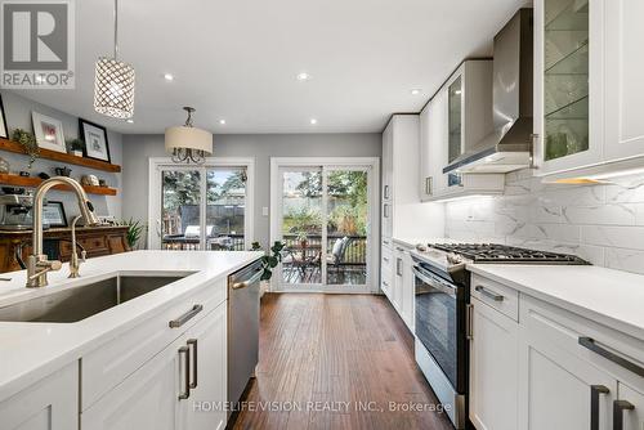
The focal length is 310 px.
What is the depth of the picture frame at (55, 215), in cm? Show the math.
Opposite edges: (55, 200), (55, 227)
Actual span ~ 32.0 cm
Apparent span = 227 - 200 = 27 px
Depth = focal length * actual span / apparent span = 310 * 32.0 / 27 = 367.4 cm
